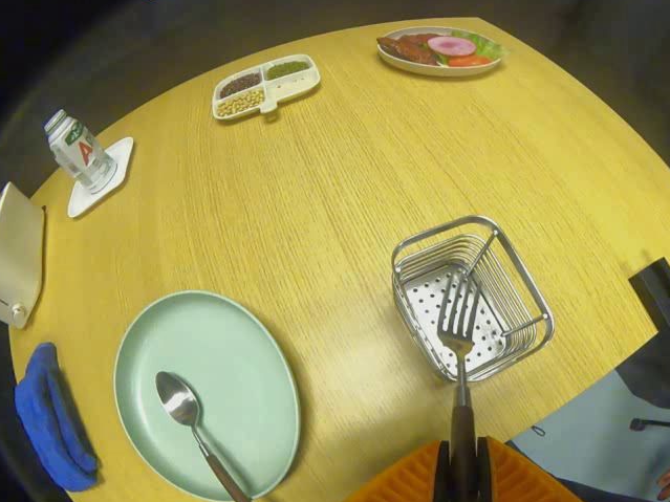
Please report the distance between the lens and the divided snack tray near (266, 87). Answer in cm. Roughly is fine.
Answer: 46 centimeters
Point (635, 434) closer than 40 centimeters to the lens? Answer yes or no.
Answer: no
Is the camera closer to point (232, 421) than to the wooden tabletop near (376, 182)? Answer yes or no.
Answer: yes
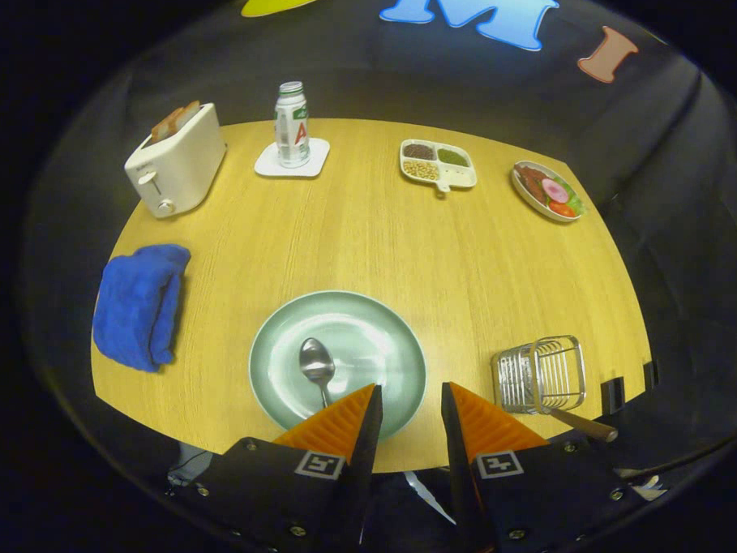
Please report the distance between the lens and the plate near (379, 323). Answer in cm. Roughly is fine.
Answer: 30 centimeters
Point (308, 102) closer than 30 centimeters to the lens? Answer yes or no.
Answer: no
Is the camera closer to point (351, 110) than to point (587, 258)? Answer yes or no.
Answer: no
